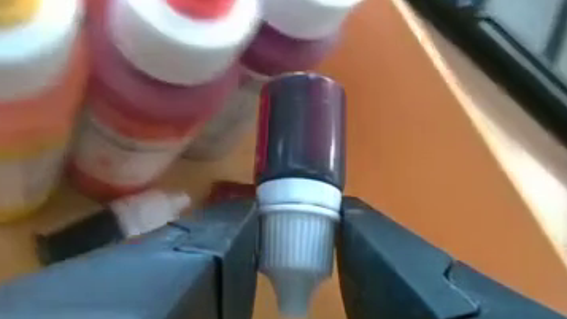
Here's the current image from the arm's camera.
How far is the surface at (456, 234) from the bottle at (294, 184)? 8.4 cm.
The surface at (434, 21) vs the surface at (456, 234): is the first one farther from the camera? Yes.
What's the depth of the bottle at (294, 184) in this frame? 9.8 cm.
